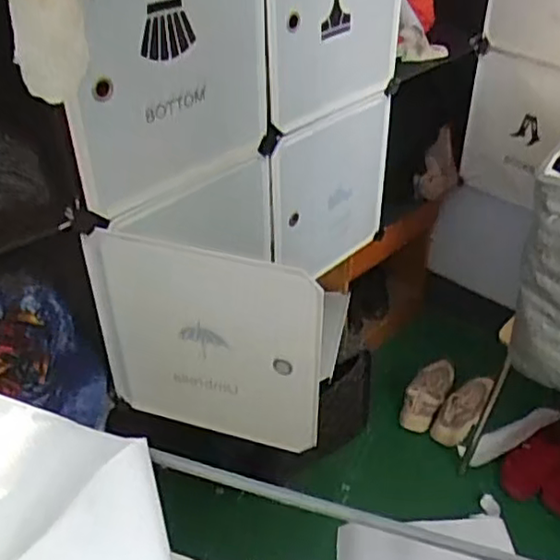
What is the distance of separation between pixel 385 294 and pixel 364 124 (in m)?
0.73

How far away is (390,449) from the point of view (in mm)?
1679

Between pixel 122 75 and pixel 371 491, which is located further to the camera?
pixel 371 491

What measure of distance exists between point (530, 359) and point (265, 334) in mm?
637

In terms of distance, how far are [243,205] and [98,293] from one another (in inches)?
12.47

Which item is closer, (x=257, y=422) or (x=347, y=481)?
(x=257, y=422)

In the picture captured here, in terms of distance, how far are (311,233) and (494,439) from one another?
764 mm

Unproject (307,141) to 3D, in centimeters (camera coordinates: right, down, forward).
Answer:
(5.3, -25.2, 121.7)

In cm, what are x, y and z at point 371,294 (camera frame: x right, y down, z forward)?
(27.3, 4.5, 193.2)

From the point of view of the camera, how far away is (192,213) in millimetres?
1171

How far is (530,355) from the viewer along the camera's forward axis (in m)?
1.29

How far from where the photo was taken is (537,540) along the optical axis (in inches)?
58.93

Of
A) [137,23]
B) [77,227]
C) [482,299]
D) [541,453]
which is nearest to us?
[137,23]

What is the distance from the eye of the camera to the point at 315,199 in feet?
4.35

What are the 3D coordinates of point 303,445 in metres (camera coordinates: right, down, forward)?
(0.039, 0.264, 1.036)

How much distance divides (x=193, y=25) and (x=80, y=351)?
564 mm

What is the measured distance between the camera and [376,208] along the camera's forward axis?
1.53 m

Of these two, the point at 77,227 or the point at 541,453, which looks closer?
the point at 77,227

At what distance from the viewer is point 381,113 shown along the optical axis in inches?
53.88

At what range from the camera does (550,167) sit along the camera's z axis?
112.0 cm

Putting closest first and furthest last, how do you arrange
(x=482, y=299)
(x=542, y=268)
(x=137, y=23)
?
1. (x=137, y=23)
2. (x=542, y=268)
3. (x=482, y=299)

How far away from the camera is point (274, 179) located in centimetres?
123.6

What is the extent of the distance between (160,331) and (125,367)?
0.429 feet
